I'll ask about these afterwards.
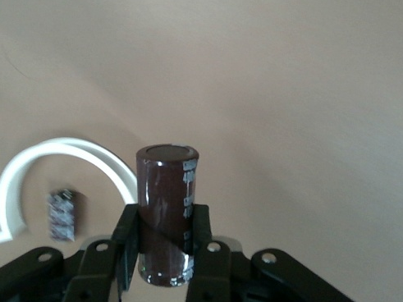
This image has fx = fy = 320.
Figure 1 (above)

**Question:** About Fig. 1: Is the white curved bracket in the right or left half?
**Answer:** left

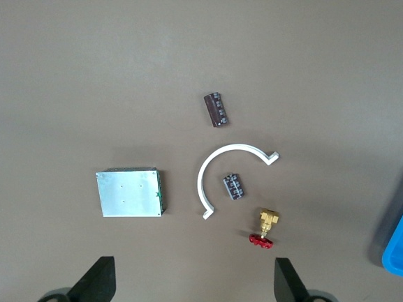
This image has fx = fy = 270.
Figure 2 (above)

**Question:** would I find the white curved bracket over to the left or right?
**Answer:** right

